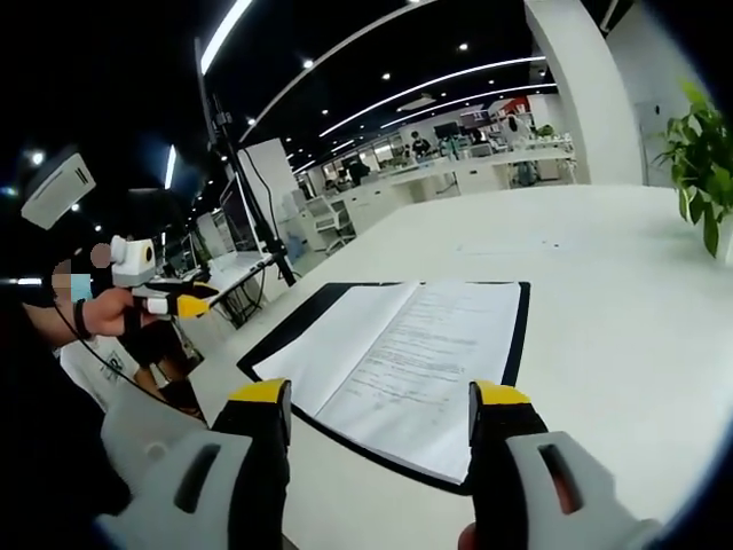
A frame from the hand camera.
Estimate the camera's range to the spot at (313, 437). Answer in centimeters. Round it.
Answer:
24
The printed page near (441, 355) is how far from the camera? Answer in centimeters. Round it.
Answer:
28
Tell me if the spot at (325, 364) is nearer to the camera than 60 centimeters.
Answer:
Yep
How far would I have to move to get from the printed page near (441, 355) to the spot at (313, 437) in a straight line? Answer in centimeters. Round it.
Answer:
18
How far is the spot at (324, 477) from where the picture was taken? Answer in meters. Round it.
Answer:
0.18
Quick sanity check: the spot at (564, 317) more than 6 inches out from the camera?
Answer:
Yep
